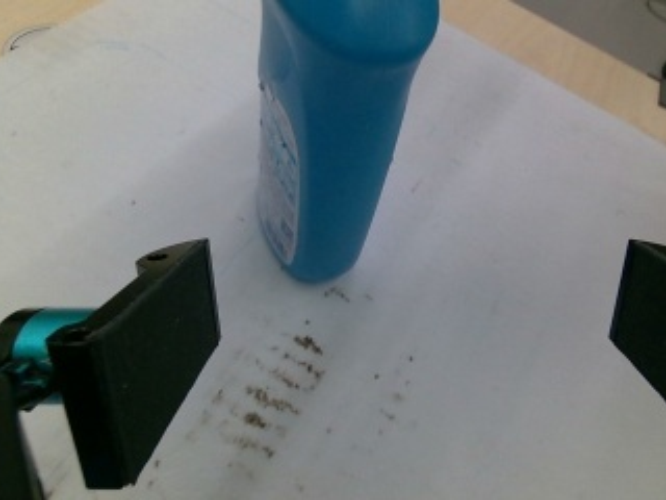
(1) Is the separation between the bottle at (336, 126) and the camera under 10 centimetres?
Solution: no
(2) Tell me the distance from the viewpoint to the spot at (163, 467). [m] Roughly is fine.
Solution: That's 0.21 metres.
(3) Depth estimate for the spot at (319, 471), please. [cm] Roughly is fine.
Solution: Around 21 centimetres.
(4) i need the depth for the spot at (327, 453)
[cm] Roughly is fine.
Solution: I'd estimate 22 centimetres.
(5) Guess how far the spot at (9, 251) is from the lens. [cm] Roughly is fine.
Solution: Looks like 25 centimetres.
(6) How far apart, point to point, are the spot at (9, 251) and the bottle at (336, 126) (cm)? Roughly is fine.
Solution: Close to 19 centimetres.
